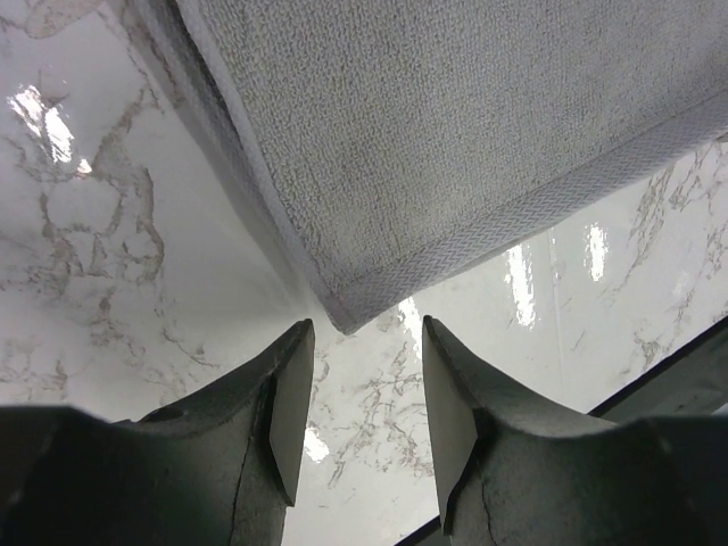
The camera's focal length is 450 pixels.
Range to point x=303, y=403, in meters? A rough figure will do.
Roughly 0.13m
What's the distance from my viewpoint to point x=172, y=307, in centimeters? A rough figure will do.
Roughly 14cm
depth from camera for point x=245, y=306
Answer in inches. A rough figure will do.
Roughly 6in
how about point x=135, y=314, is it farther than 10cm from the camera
Yes
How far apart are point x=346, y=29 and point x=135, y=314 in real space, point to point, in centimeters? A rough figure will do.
Roughly 10cm
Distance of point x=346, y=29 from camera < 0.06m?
No
